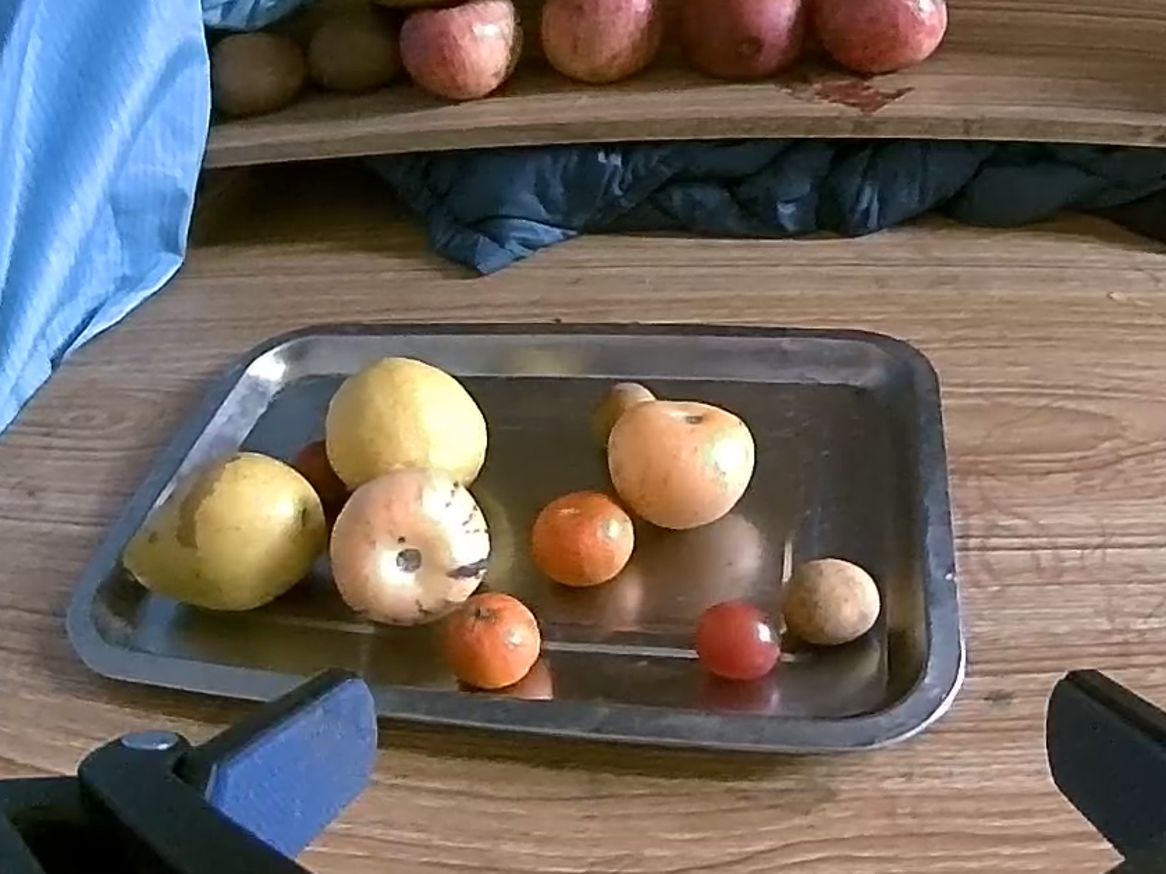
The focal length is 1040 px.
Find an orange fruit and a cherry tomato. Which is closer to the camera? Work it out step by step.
Orange fruit: at (681, 461), depth ~ 33.8 cm
Cherry tomato: at (738, 638), depth ~ 29.8 cm
Comparison: 29.8 < 33.8
Closer: cherry tomato
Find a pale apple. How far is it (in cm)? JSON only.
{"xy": [412, 544], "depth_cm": 31.1}
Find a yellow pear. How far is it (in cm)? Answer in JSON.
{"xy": [231, 532], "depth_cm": 30.9}
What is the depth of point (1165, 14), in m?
0.520
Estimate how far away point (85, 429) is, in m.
0.429
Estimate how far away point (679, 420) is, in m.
0.347
